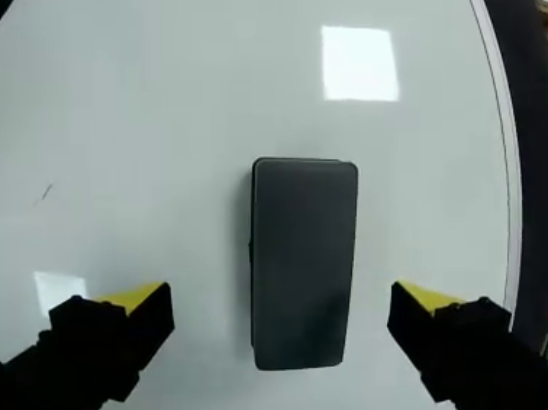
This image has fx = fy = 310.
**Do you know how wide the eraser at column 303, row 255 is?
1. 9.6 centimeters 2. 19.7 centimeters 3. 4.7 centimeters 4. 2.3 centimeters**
3. 4.7 centimeters

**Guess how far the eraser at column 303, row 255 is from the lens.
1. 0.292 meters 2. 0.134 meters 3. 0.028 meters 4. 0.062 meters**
2. 0.134 meters

